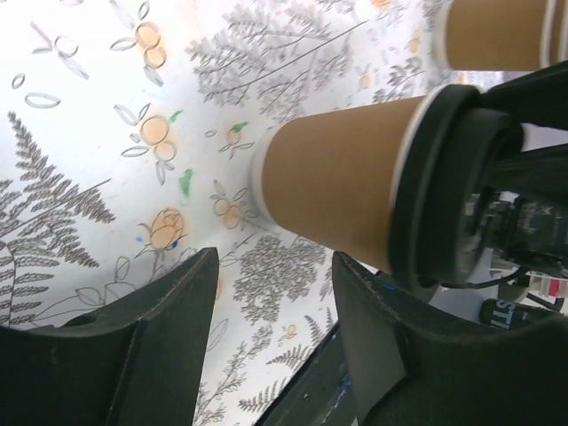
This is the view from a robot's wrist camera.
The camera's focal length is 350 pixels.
depth of the surface at (390, 49) = 27.7 centimeters
sensor-to-surface at (63, 170) distance = 12.4 centimeters
the surface at (540, 98) vs the surface at (29, 146) nearer = the surface at (29, 146)
further back: the surface at (508, 36) or the surface at (87, 137) = the surface at (508, 36)
the surface at (34, 181) depth from viewpoint = 11.8 centimeters
estimated 3D distance, the surface at (34, 181) to the surface at (87, 137) = 2.4 centimeters
